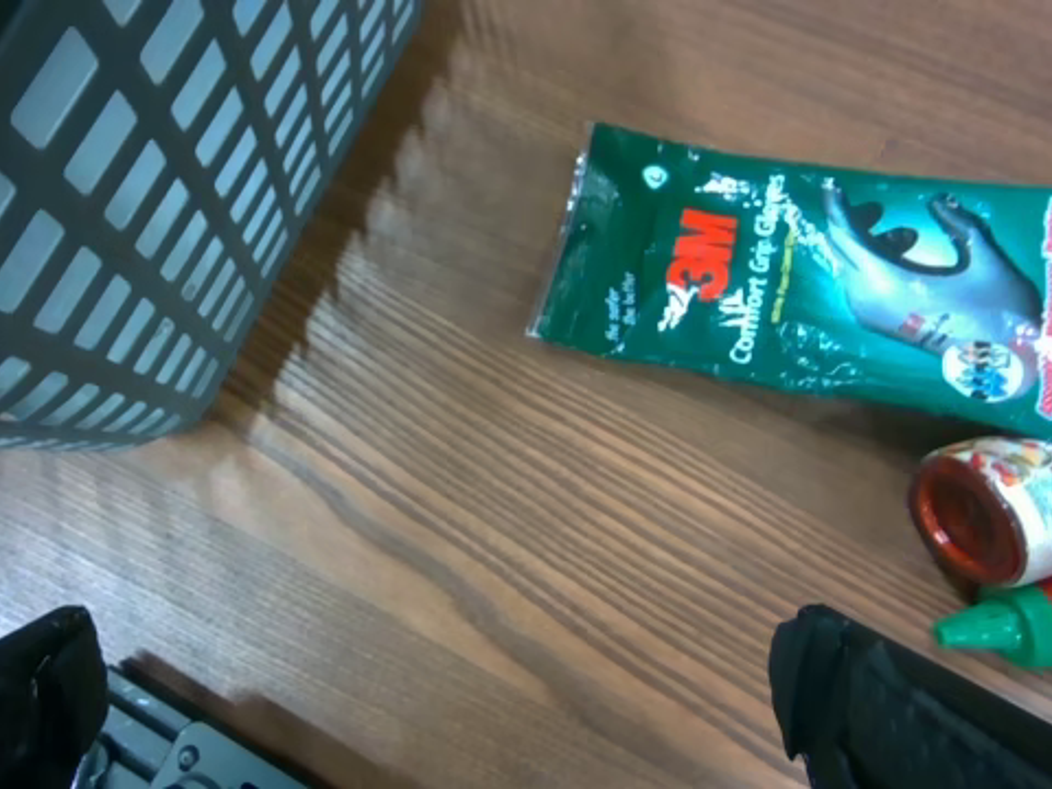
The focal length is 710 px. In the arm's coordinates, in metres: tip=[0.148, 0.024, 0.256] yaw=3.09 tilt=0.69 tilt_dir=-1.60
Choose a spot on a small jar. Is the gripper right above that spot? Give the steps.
Small jar: at (1028, 507)
Going straight down, the gripper lands at: (456, 586)
Gap right in the image ≈ 0.243 m
Gap up in the image ≈ 0.035 m
Image right, in the arm's axes = (cos(yaw), sin(yaw)) = (cos(3.09), sin(3.09)) = (-0.999, 0.052)
Image up, in the arm's axes = (-sin(yaw), cos(yaw)) = (-0.052, -0.999)
Move = gap right × image right + gap up × image up = 0.243 × (-0.999, 0.052) + 0.035 × (-0.052, -0.999) = (-0.245, -0.022) m
Goal = tip + move = (0.148, 0.024) + (-0.245, -0.022) = (-0.097, 0.002) m
Length of the move = √((-0.245)² + (-0.022)²) = 0.246 m
Lined up (within 0.02 m)? 0.246 ≥ 0.02, so no
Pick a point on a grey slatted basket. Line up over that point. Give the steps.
Grey slatted basket: at (20, 266)
Going straight down, the gripper lands at: (456, 586)
Gap right in the image ≈ -0.106 m
Gap up in the image ≈ 0.083 m
Image right, in the arm's axes = (cos(yaw), sin(yaw)) = (cos(3.09), sin(3.09)) = (-0.999, 0.052)
Image up, in the arm's axes = (-sin(yaw), cos(yaw)) = (-0.052, -0.999)
Move = gap right × image right + gap up × image up = -0.106 × (-0.999, 0.052) + 0.083 × (-0.052, -0.999) = (0.102, -0.088) m
Goal = tip + move = (0.148, 0.024) + (0.102, -0.088) = (0.250, -0.064) m
Length of the move = √(0.102² + (-0.088)²) = 0.135 m
Lined up before the move (within 0.02 m)? 0.135 ≥ 0.02, so no
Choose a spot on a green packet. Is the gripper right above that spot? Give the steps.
Green packet: at (941, 296)
Going straight down, the gripper lands at: (456, 586)
Gap right in the image ≈ 0.235 m
Gap up in the image ≈ 0.137 m
Image right, in the arm's axes = (cos(yaw), sin(yaw)) = (cos(3.09), sin(3.09)) = (-0.999, 0.052)
Image up, in the arm's axes = (-sin(yaw), cos(yaw)) = (-0.052, -0.999)
Move = gap right × image right + gap up × image up = 0.235 × (-0.999, 0.052) + 0.137 × (-0.052, -0.999) = (-0.242, -0.125) m
Goal = tip + move = (0.148, 0.024) + (-0.242, -0.125) = (-0.094, -0.101) m
Length of the move = √((-0.242)² + (-0.125)²) = 0.272 m
Lined up (within 0.02 m)? 0.272 ≥ 0.02, so no
